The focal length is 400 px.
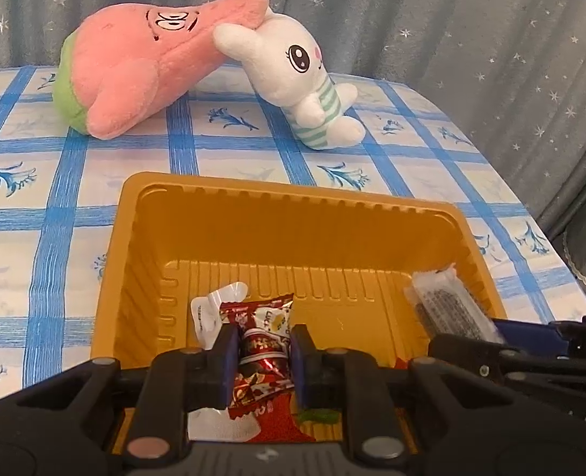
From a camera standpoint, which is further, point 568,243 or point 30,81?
point 568,243

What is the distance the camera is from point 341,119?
0.418 metres

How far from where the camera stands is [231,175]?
395mm

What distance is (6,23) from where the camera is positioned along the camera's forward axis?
42.6 cm

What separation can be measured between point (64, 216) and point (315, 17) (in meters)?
0.503

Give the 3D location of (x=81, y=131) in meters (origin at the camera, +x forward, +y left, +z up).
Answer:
(0.369, 0.221, 0.113)

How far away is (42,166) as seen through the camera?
0.337 meters

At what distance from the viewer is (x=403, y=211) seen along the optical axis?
0.312 m

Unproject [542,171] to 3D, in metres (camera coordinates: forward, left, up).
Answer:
(1.034, -0.761, 0.197)

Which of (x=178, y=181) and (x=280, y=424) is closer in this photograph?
(x=280, y=424)

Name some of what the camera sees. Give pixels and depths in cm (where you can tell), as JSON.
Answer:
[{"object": "clear sesame bar packet", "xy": [448, 307]}, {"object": "pink star plush", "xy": [153, 73], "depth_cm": 33.6}, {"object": "red candy wrapper", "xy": [261, 353], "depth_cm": 14.4}, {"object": "white bunny plush", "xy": [298, 78], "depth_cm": 37.0}, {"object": "orange tray", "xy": [127, 272], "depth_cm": 22.1}, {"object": "white packet", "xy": [212, 309]}]

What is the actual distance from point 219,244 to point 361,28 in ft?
1.609

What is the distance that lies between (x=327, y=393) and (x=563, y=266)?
0.490m

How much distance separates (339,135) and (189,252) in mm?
214

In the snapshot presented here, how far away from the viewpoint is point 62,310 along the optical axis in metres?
0.251

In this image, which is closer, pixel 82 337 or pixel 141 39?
pixel 82 337

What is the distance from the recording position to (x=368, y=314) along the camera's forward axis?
317 mm

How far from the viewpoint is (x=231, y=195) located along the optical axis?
279mm
